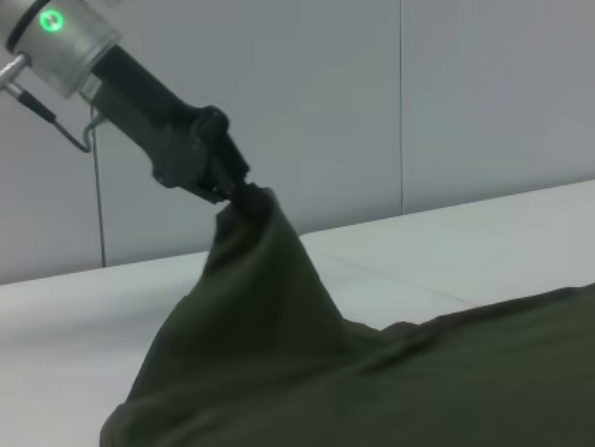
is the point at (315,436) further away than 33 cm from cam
yes
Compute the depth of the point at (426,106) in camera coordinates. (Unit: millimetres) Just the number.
1073
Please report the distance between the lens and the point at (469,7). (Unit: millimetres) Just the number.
1075
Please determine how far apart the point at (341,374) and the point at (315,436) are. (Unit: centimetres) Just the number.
8.2
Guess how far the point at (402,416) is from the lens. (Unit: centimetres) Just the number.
49.2
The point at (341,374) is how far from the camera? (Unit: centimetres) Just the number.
55.0
